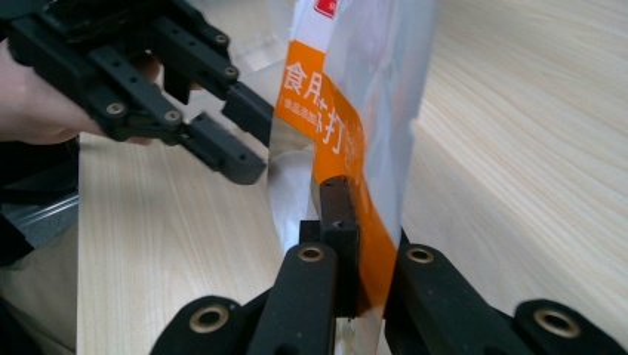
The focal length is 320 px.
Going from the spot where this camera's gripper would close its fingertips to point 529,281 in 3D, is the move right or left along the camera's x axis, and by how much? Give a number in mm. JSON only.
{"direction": "right", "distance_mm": 115}

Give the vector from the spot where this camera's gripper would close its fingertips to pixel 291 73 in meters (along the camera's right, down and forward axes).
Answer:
(-0.018, -0.052, 0.021)

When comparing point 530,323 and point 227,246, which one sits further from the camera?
point 227,246

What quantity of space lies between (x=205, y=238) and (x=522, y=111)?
0.273 meters

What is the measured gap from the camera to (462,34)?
13.55 inches

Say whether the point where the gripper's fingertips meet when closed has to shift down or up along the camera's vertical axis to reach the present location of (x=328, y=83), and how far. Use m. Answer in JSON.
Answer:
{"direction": "up", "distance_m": 0.041}

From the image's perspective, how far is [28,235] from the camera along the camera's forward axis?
1.104 meters

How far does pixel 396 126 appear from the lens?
2.40 inches

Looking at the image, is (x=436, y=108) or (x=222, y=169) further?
(x=436, y=108)

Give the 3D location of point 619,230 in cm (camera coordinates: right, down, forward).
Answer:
(18.5, 3.1, 19.3)

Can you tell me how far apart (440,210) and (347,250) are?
0.162 meters

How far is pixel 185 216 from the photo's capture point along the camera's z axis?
0.835 feet

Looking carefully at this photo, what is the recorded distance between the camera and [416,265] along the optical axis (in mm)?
67

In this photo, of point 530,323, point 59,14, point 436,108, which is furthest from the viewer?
point 436,108

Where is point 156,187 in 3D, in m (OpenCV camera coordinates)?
(-0.136, 0.007, 0.279)

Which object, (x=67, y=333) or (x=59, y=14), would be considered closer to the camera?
(x=59, y=14)

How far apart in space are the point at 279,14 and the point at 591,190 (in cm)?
34.7

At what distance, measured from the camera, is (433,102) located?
0.287 m

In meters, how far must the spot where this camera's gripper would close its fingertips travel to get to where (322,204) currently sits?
0.022

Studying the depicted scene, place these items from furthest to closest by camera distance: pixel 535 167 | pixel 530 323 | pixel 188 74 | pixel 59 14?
pixel 535 167, pixel 188 74, pixel 59 14, pixel 530 323

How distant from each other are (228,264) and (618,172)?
27.2 cm

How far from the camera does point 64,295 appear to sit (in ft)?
1.079

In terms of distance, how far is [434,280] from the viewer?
6.2 centimetres

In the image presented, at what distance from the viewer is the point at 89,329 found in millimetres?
209

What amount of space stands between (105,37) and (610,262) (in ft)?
0.963

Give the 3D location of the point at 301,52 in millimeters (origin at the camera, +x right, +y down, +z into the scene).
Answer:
(-5, -50, 127)
